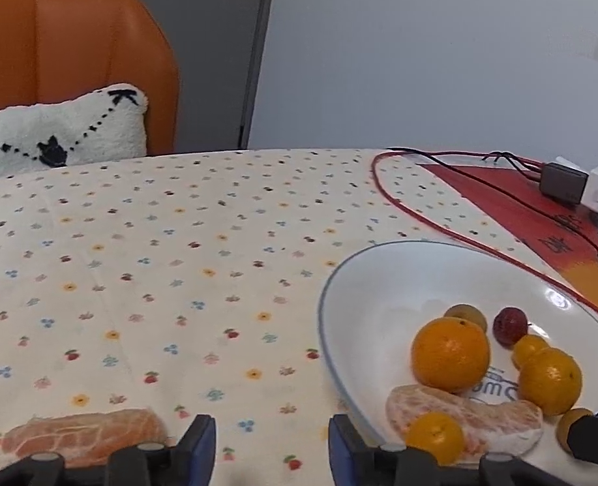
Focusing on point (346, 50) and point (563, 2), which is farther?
point (346, 50)

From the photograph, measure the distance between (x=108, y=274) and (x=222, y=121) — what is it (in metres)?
1.82

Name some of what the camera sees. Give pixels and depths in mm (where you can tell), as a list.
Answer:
- white plate [345, 293]: 263 mm
- small orange [434, 437]
- peeled segment [468, 419]
- dotted tablecloth [86, 278]: 284 mm

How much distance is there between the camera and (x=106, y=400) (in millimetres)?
210

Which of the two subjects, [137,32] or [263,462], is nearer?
[263,462]

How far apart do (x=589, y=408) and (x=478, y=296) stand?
10.9 centimetres

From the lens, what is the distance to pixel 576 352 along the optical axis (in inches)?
11.02

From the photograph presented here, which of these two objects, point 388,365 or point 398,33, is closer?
point 388,365

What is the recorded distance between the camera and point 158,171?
1.430 feet

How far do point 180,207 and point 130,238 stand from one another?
63mm

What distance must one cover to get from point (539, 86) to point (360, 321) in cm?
89.4

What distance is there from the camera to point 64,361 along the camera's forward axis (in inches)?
8.85

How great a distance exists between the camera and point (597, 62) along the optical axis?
0.78 m

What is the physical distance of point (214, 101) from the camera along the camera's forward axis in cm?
194.5

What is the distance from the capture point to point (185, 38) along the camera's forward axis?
5.672 feet

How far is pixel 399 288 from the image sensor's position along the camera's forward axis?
0.30 meters

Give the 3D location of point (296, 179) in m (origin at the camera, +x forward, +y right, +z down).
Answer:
(0.474, -0.002, -0.063)

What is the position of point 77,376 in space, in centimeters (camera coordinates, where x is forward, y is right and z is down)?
(21.8, -11.1, 6.4)
